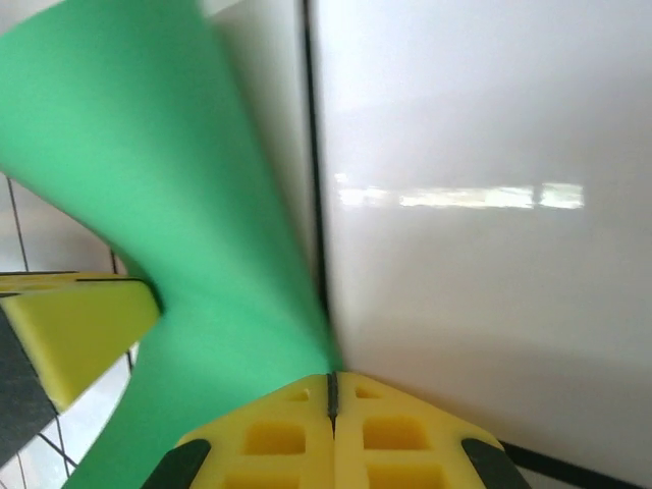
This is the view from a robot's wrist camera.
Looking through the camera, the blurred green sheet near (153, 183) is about 3.5 inches away.
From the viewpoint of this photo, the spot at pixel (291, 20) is 3.3 inches away.
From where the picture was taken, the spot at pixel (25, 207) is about 7.8 inches away.
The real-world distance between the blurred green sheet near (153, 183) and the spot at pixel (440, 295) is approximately 2.6 inches.
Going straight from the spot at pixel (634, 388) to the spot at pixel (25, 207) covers 9.6 inches.
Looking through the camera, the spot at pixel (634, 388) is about 2.4 inches away.
